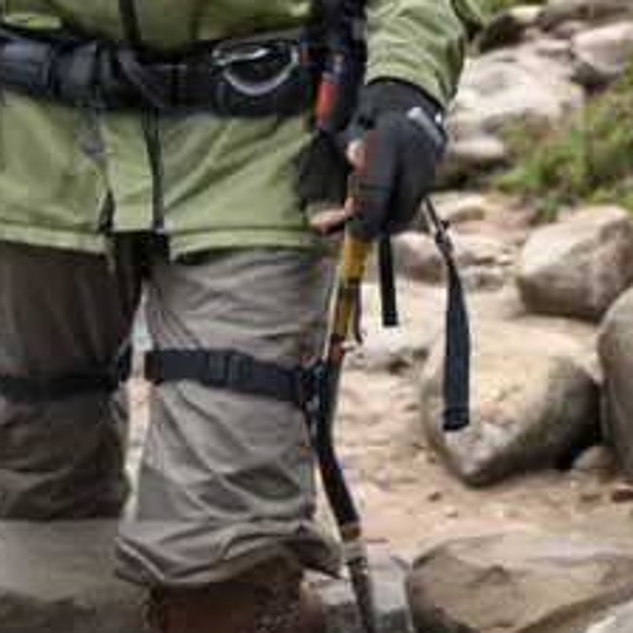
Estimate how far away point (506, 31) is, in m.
10.67
